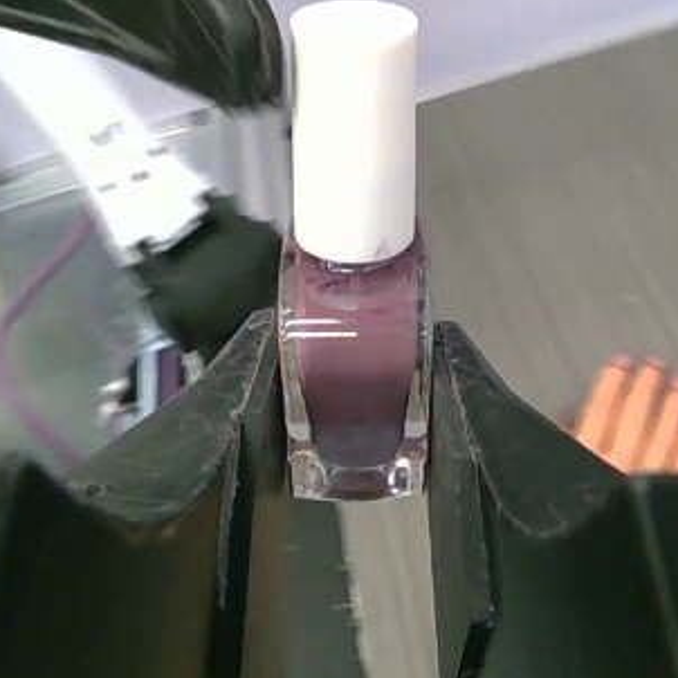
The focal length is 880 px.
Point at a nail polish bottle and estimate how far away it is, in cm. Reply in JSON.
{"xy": [355, 328], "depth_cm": 10.9}
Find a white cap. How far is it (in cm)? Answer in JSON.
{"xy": [355, 48], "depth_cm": 10.0}
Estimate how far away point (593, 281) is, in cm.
60.4
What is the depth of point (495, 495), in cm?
7.3
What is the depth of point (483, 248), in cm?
64.6
